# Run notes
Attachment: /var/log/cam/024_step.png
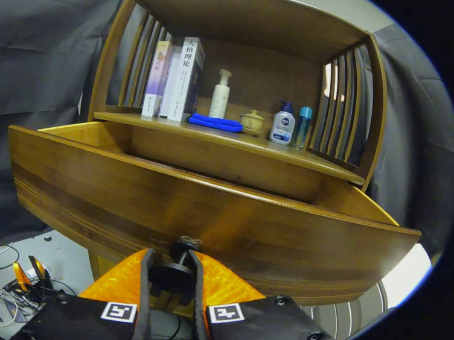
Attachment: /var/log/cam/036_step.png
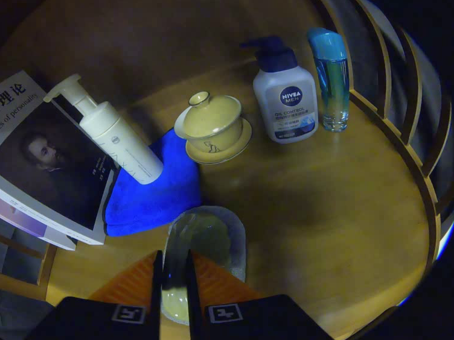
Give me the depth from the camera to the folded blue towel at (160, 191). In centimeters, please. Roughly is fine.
22 centimetres
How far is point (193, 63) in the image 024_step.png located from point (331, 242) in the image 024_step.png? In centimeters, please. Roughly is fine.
47 centimetres
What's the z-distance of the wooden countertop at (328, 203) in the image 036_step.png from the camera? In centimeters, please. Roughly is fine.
17 centimetres
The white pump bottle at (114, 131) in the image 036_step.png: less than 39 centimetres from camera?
yep
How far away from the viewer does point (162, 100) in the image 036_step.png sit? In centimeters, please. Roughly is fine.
25 centimetres
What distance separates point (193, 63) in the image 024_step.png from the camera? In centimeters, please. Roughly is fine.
40 centimetres
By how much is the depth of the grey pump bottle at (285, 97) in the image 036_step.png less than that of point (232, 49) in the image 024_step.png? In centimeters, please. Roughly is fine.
38 centimetres
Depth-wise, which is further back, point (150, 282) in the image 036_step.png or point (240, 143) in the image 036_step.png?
point (240, 143) in the image 036_step.png
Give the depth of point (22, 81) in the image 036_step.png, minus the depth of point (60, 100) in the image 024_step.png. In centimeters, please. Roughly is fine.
-46 centimetres
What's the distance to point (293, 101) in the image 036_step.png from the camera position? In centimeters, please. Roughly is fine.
18 centimetres
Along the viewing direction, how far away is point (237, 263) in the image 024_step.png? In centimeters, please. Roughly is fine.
15 centimetres
